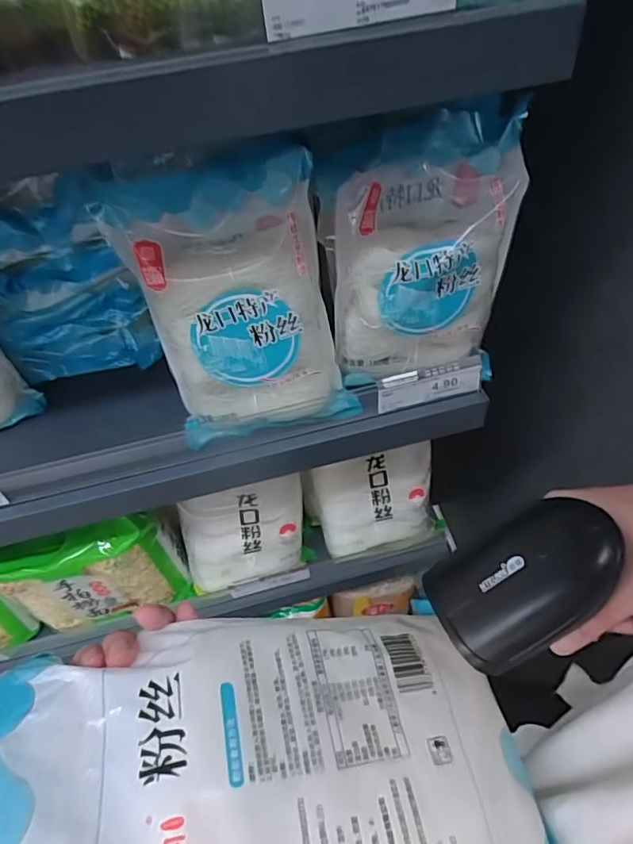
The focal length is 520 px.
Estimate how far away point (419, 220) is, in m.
0.396
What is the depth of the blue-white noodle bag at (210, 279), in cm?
41.7
